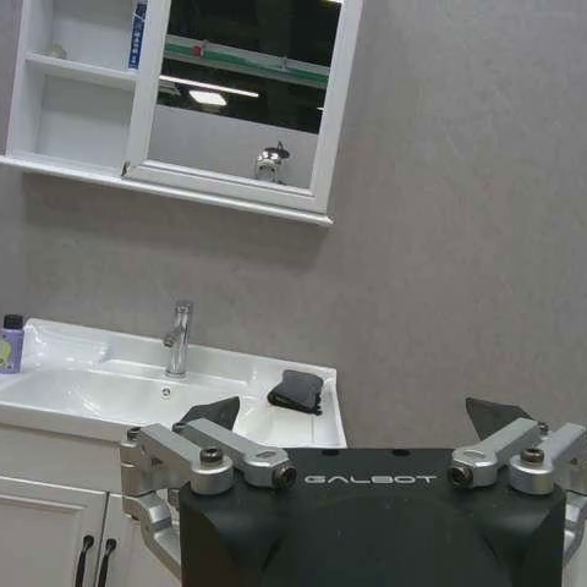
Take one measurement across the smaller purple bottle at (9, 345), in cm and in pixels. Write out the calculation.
True size ~ 12.7 cm
Edges: (6, 374), (14, 314)
Size in pixels = sqrt((14 - 6)**2 + (374 - 314)**2) = 61 px
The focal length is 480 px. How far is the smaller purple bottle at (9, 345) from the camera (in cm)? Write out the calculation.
Distance = focal length * true size / size in pixels = 480 * 12.7 / 61 = 99.9 cm
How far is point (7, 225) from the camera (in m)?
1.18
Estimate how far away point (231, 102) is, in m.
1.10
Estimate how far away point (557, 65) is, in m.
1.19
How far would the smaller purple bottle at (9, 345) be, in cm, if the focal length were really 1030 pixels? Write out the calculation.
Distance = focal length * true size / size in pixels = 1030 * 12.7 / 61 = 214.4 cm
